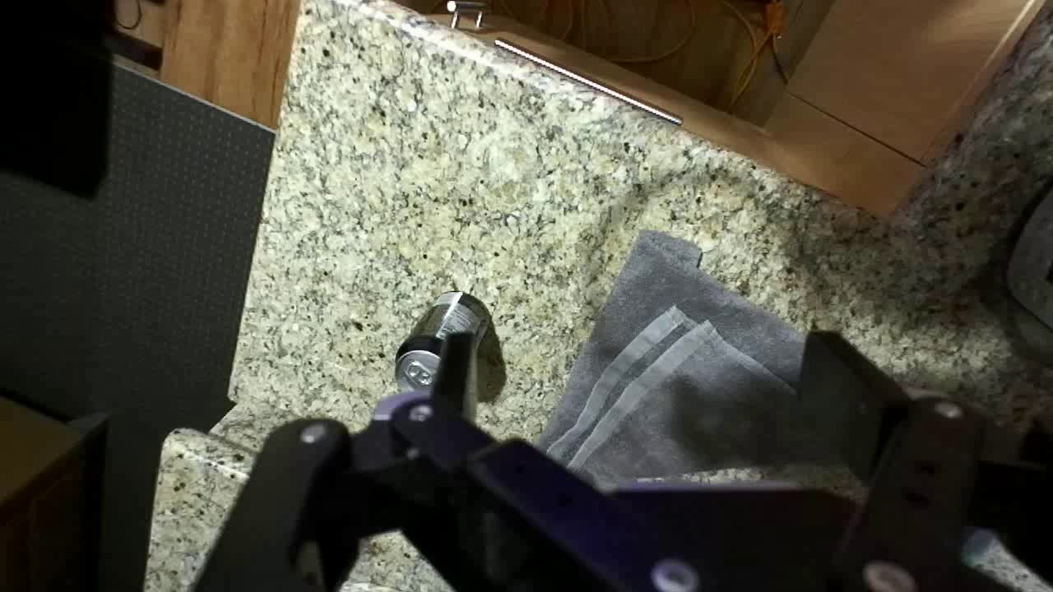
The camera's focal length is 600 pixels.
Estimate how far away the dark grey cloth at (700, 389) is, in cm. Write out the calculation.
Physical size: about 27.3 cm
Edges: (592, 335), (826, 453)
Size in pixels = sqrt((826 - 592)^2 + (453 - 335)^2) = 262 px
Distance from the camera = focal length * physical size / size in pixels = 600 * 27.3 / 262 = 62.5 cm
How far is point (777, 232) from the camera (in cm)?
54.8
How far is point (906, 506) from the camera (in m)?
0.084
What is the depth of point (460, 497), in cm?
9.5
